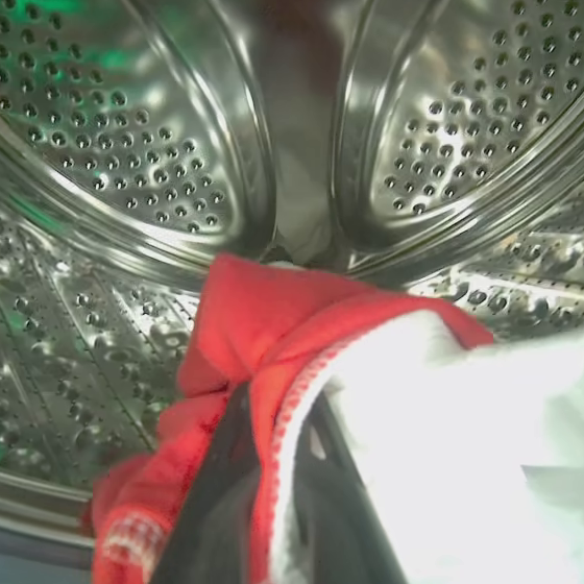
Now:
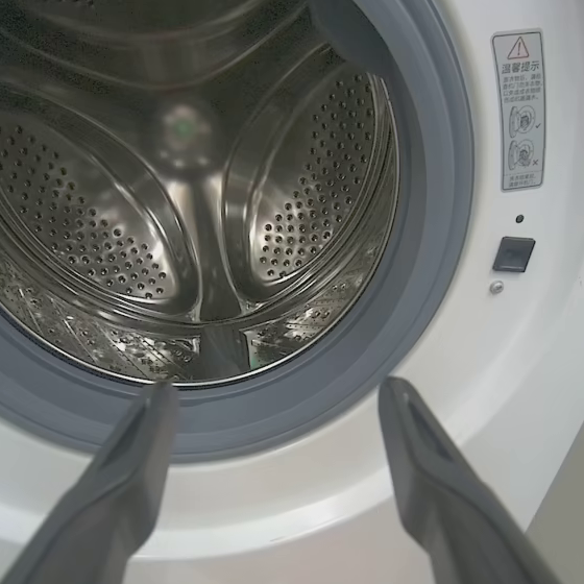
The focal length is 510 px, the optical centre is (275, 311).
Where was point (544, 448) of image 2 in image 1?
out of view
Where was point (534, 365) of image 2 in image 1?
out of view
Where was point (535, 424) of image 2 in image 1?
out of view
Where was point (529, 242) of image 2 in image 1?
out of view
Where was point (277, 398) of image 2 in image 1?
out of view
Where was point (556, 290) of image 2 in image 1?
out of view
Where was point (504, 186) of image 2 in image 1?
out of view
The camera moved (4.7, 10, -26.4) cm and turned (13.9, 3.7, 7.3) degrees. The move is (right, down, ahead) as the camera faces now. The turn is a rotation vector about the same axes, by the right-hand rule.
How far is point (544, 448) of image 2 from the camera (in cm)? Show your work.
Match in image 1: out of view, so can't triangulate
Estimated depth ≈ 37.4 cm
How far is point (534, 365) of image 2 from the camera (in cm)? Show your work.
Match in image 1: out of view, so can't triangulate
Estimated depth ≈ 33.3 cm
